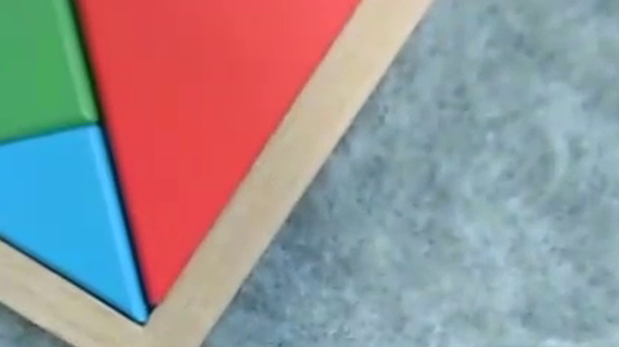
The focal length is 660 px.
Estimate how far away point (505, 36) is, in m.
0.116
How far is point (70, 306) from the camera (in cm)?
11.6
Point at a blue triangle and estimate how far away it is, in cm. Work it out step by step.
Position in the image: (45, 192)
Edges: (17, 248), (92, 126)
Size in pixels = √((92 − 17)² + (248 − 126)²) = 143 px
Real size ≈ 2.4 cm
Depth = focal length × real size / size in pixels = 660 × 2.4 / 143 = 11.1 cm
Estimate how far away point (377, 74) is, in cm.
11.0
